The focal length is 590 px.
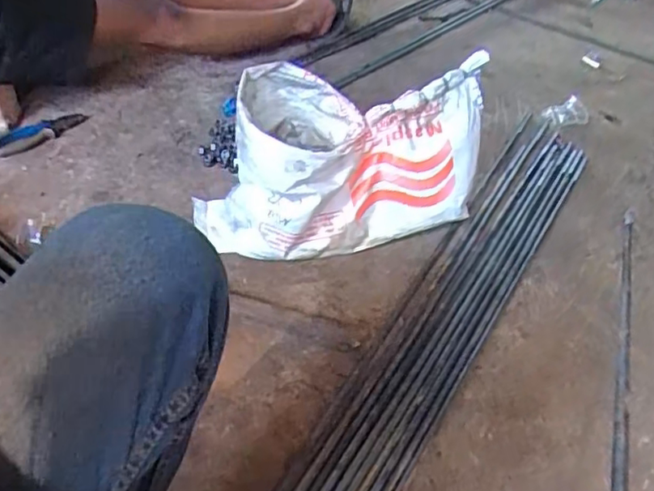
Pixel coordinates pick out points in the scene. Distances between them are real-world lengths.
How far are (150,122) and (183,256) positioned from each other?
37.76 inches

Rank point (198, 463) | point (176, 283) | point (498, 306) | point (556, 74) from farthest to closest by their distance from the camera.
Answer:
1. point (556, 74)
2. point (498, 306)
3. point (198, 463)
4. point (176, 283)

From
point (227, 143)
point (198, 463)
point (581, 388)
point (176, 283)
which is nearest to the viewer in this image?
point (176, 283)

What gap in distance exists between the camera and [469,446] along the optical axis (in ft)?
2.566

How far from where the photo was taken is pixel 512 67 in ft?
4.661

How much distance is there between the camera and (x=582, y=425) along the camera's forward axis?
2.654 feet

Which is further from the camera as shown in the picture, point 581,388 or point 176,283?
point 581,388

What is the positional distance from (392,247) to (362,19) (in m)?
0.747

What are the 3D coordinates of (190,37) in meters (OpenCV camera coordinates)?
(-0.290, -0.441, 1.256)

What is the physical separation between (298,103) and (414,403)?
0.489 metres

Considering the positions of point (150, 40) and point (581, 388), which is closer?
point (581, 388)

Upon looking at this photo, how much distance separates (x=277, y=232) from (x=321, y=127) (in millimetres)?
180

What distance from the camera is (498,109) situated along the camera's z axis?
1.305m

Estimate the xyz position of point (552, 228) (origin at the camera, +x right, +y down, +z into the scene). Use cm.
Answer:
(41.1, -3.2, 107.7)

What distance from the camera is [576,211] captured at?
1117 mm

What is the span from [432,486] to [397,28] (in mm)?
1183

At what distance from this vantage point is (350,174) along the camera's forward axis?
0.926 m

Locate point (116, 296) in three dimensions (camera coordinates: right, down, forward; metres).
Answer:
(-0.119, 0.029, 0.334)

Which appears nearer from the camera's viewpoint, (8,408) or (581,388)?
(8,408)

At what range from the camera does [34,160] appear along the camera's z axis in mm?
1128

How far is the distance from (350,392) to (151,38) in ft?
2.899

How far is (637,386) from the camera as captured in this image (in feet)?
2.852

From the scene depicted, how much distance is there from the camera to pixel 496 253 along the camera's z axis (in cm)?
101.4
